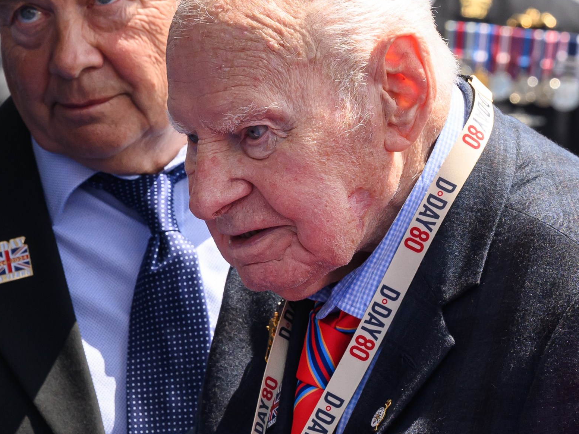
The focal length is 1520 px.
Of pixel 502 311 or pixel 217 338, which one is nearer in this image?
pixel 502 311

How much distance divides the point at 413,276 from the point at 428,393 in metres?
0.16

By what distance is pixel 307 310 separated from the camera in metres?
2.26

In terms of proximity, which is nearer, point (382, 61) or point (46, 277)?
point (382, 61)

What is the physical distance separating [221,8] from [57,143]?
2.27 ft

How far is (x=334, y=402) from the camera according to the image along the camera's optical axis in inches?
82.6

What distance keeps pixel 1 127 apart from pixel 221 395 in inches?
28.9

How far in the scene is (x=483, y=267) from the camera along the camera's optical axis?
208 centimetres

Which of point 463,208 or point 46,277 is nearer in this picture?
point 463,208

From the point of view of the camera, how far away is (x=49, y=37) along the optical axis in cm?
265

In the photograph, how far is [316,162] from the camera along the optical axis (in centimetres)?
210

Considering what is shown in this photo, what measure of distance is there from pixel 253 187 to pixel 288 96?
5.7 inches

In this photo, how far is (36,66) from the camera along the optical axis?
8.73ft

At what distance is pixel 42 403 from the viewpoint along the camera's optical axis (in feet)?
8.17

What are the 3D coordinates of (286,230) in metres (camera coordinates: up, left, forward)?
(-0.02, 0.01, 2.15)

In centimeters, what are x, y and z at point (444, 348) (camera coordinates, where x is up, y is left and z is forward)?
(-17, -20, 206)

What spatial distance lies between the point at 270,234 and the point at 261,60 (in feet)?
0.83

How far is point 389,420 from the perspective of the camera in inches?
81.0

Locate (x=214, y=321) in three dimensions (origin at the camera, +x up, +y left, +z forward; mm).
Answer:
(-180, 130, 2656)

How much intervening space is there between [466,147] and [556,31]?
2459mm

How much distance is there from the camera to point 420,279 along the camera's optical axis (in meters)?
2.10
